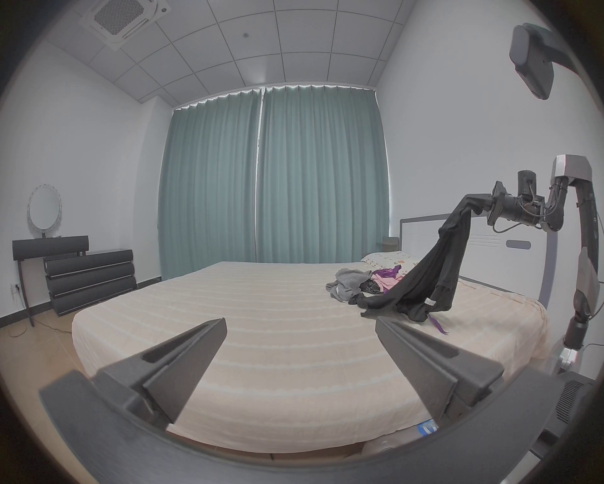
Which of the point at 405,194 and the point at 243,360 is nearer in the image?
the point at 243,360

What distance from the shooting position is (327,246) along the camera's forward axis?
199.1 cm

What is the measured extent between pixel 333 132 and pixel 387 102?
85.6 centimetres

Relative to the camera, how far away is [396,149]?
1609 millimetres

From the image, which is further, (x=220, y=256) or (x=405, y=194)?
(x=220, y=256)

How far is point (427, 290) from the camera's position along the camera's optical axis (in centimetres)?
44.9

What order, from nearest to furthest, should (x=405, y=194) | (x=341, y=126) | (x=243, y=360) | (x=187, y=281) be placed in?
1. (x=243, y=360)
2. (x=187, y=281)
3. (x=405, y=194)
4. (x=341, y=126)

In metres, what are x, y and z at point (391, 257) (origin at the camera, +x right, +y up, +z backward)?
(0.759, -0.133, -1.271)

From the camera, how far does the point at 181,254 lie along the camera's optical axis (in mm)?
2043

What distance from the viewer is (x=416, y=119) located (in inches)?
44.80

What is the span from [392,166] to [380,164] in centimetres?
17.3

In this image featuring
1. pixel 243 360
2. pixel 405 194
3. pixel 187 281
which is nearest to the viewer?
pixel 243 360

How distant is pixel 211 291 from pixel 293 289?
44.7 centimetres

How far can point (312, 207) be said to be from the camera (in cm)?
195.9

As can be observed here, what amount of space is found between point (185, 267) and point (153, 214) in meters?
0.949

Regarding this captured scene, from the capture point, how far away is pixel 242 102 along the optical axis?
1.867m

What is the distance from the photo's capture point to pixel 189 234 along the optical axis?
6.610 ft

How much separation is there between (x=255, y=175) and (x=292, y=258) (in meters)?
1.146

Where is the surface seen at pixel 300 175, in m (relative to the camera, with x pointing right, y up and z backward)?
(-0.006, 0.825, -1.933)

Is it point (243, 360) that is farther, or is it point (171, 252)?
point (171, 252)

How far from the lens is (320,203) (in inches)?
76.92

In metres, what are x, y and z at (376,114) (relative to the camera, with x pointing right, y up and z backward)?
(1.076, 1.823, -1.828)

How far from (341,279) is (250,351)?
53.2 cm
